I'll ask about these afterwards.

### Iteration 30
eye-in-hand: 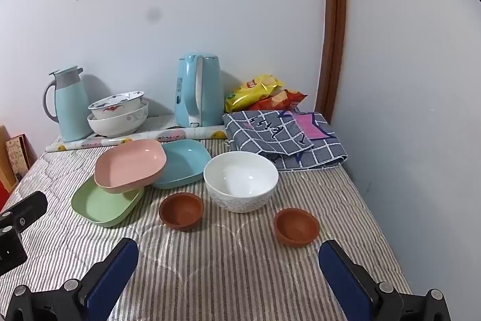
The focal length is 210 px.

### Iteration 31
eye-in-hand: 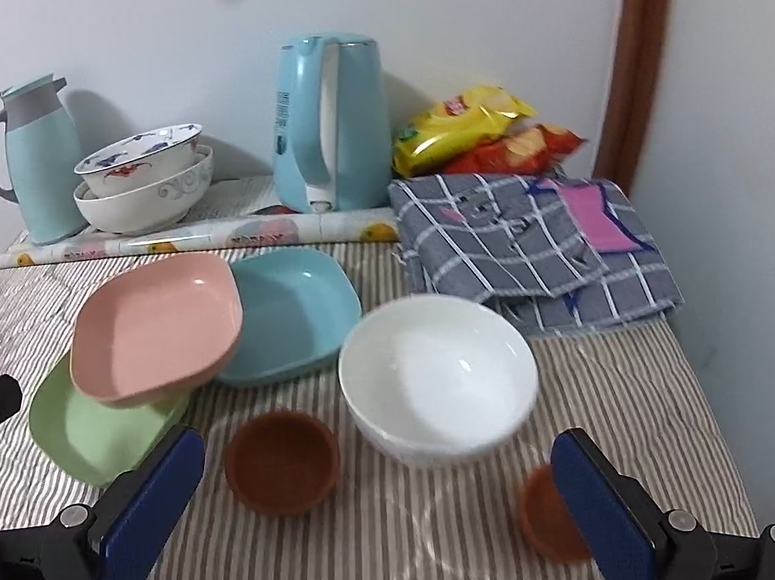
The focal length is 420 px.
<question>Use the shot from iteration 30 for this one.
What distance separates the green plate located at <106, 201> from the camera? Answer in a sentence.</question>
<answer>Looking through the camera, the green plate located at <106, 201> is about 366 millimetres away.</answer>
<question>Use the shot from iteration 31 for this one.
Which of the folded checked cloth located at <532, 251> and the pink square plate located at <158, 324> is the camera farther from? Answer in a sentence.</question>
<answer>When the folded checked cloth located at <532, 251> and the pink square plate located at <158, 324> are compared by camera distance, the farther is the folded checked cloth.</answer>
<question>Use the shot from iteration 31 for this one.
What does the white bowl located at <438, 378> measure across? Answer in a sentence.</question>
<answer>The breadth of the white bowl located at <438, 378> is about 123 millimetres.</answer>
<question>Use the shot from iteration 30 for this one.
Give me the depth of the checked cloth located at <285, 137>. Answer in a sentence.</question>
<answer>The distance from the camera to the checked cloth located at <285, 137> is 486 millimetres.</answer>
